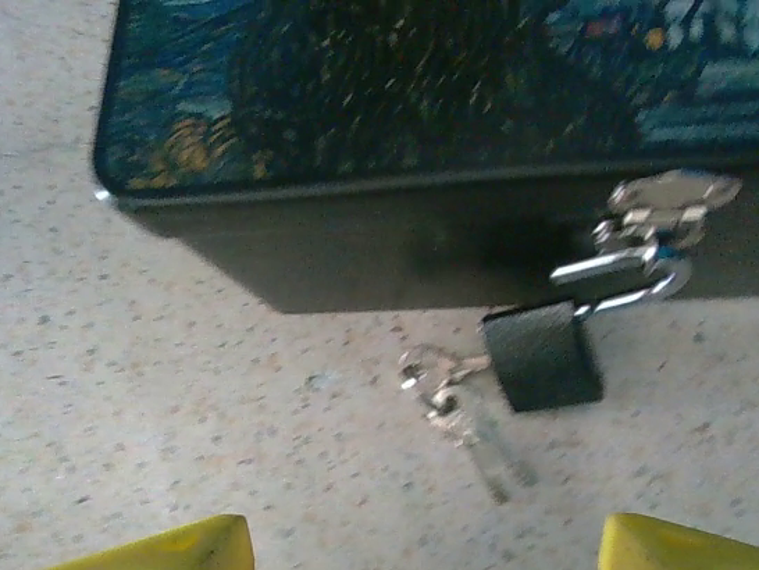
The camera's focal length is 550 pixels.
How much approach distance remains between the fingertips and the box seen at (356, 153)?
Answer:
0.045 m
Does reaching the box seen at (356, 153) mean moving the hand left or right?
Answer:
left
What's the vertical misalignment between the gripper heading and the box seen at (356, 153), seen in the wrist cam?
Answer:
0.058 m up
